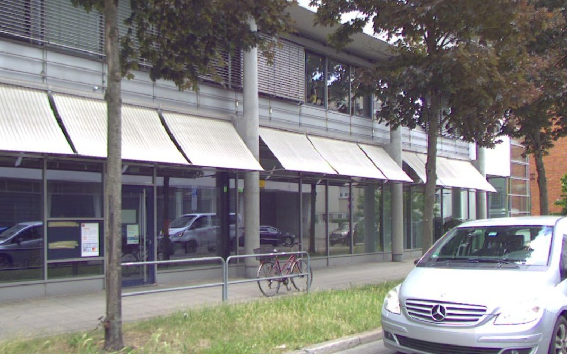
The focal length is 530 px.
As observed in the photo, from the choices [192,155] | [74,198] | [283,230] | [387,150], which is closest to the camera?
[192,155]

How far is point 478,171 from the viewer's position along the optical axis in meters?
24.3

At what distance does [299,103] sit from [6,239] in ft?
34.5

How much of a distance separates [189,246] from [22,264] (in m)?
4.91

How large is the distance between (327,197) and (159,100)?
1050 cm

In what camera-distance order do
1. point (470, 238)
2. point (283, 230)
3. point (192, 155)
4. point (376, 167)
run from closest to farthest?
point (470, 238), point (192, 155), point (376, 167), point (283, 230)

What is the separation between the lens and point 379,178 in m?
19.9

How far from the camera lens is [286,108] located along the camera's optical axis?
15.9 metres

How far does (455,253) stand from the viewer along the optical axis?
775cm

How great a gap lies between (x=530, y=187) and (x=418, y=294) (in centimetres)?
2816

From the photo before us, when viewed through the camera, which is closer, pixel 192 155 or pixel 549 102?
pixel 192 155

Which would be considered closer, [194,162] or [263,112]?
[194,162]

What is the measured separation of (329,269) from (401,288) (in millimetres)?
9384

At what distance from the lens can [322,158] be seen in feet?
50.7

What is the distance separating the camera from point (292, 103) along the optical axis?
16.1 metres

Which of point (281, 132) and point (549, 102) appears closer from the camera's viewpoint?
point (281, 132)

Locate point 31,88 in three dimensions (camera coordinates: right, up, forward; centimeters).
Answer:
(-487, 166, 973)

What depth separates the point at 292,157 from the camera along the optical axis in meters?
14.3

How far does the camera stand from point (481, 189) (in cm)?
2516

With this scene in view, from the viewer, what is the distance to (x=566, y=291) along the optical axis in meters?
5.68

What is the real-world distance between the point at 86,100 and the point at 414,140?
1421 cm

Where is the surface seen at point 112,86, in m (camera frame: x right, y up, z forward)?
(-1.97, 1.01, 5.92)

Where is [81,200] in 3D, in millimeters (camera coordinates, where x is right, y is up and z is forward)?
(-6004, -638, 15008)
